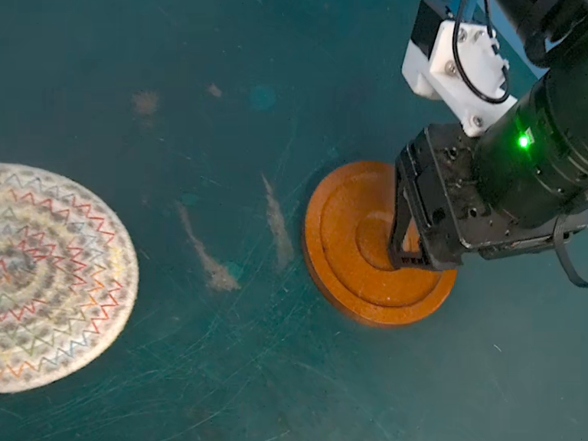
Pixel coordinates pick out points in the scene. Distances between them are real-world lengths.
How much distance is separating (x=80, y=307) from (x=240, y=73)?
0.542 feet

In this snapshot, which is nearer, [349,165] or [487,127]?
[487,127]

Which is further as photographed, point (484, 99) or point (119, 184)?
point (119, 184)

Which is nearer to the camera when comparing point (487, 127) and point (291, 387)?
point (487, 127)

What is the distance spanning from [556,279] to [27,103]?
0.35m

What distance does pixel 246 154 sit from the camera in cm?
34.6

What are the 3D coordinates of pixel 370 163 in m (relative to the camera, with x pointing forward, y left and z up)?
(0.357, -0.053, 0.035)

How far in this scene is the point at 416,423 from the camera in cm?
30.1

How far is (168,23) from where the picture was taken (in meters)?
0.37

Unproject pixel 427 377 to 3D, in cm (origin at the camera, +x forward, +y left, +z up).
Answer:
(31.5, -8.4, -9.4)

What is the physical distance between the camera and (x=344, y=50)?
1.300 ft

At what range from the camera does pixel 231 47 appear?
1.223 feet

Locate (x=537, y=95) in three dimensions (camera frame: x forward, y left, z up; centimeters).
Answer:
(21.8, -10.7, 5.3)

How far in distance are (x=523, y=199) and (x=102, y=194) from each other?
8.70 inches

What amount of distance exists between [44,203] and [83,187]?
0.72 inches

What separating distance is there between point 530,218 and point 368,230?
0.382 feet

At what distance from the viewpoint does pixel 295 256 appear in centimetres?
32.7

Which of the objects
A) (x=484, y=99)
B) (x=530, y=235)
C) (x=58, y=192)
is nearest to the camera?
(x=530, y=235)

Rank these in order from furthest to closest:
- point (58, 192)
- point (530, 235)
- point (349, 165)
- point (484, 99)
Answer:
point (349, 165) → point (58, 192) → point (484, 99) → point (530, 235)

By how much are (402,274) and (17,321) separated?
0.646 ft

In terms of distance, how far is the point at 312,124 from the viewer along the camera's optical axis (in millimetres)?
367

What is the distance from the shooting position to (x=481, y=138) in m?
0.26

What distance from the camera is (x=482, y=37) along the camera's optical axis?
11.39 inches
